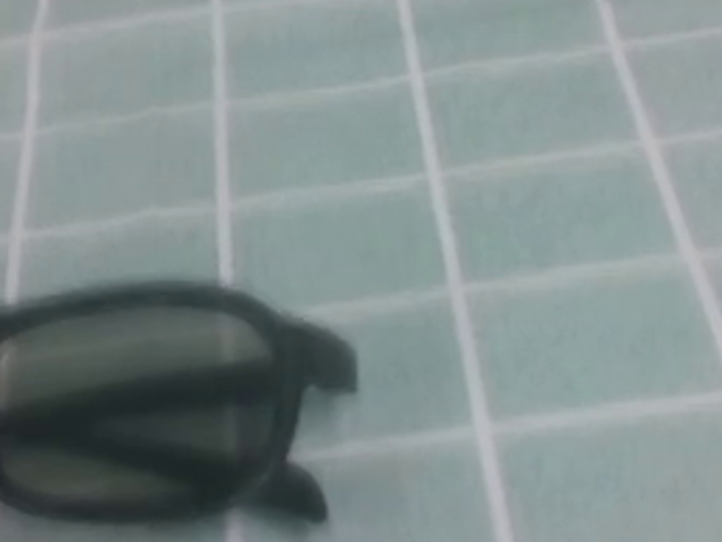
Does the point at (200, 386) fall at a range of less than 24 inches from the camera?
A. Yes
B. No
A
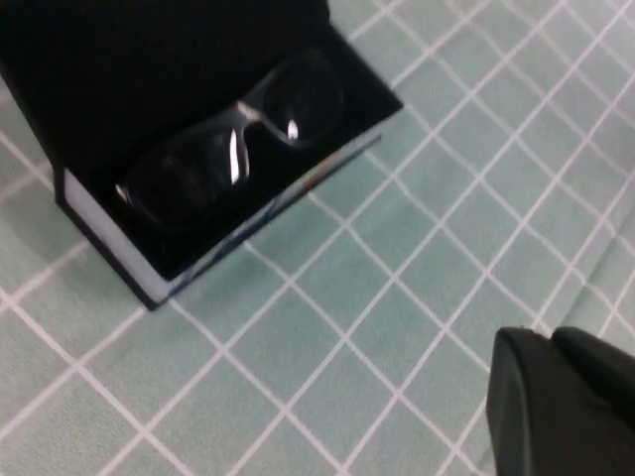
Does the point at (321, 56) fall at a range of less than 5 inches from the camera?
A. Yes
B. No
B
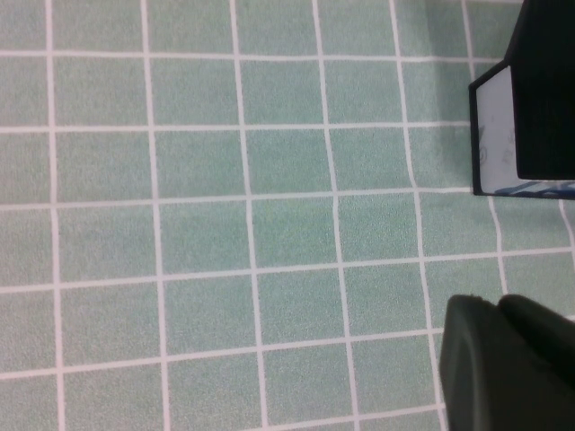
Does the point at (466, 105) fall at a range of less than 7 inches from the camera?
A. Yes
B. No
B
